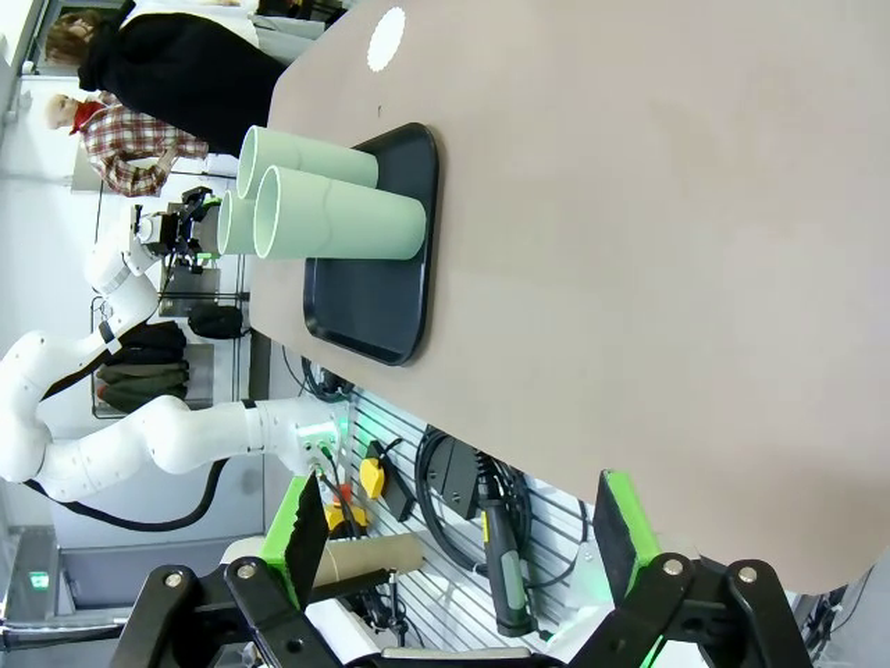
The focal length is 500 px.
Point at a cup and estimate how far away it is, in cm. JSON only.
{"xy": [310, 215], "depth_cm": 42.2}
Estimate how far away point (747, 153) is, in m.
0.24
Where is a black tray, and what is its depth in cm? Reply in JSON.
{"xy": [363, 305], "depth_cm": 62.0}
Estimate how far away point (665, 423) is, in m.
0.29
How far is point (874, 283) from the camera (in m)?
0.19
